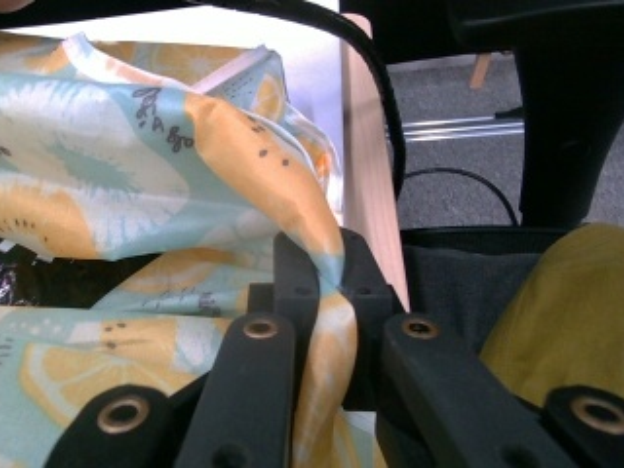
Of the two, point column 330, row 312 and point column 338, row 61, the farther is point column 338, row 61.
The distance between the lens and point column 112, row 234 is 15.2 centimetres.
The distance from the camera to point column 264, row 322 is 7.4 centimetres.
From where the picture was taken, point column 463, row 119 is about 136.4 centimetres away.
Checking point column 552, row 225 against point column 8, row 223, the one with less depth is point column 8, row 223.
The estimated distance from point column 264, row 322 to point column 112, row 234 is 10.4 centimetres.
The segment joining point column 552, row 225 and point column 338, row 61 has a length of 30.0 centimetres.
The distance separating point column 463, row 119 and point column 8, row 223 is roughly 138.8 centimetres.
